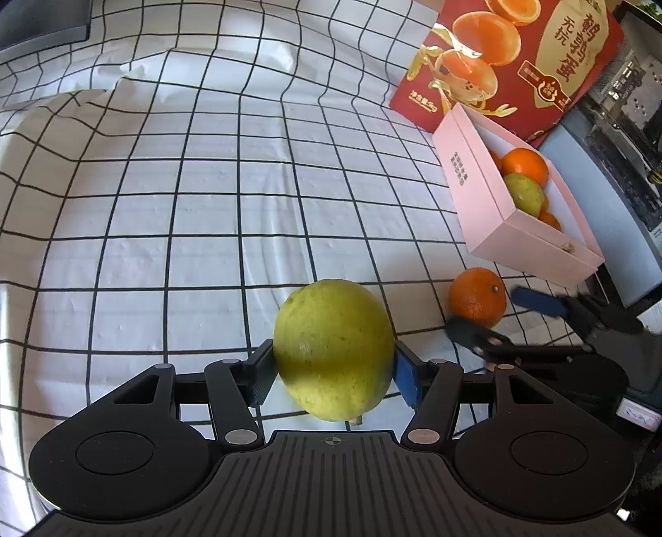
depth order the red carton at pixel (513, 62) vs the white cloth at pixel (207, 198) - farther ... red carton
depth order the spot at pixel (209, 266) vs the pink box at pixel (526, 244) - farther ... pink box at pixel (526, 244)
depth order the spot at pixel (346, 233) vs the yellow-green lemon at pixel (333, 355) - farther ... spot at pixel (346, 233)
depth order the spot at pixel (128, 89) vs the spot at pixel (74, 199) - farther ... spot at pixel (128, 89)
